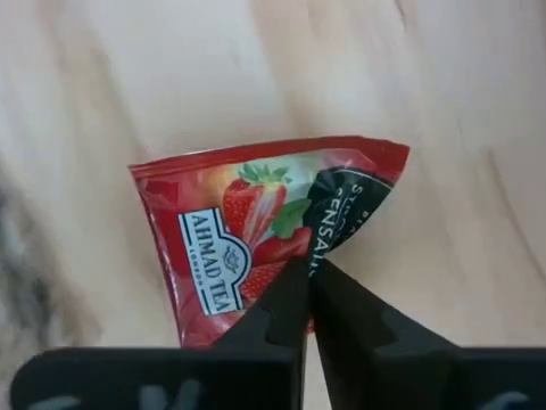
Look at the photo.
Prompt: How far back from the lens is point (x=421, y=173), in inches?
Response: 4.4

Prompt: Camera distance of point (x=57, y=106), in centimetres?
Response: 10.7

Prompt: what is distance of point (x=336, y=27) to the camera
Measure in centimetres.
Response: 10.5

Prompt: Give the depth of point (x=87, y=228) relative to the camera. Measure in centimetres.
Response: 11.2

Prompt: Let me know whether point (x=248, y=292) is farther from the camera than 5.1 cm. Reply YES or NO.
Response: YES

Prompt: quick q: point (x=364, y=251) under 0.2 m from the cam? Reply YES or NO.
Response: YES

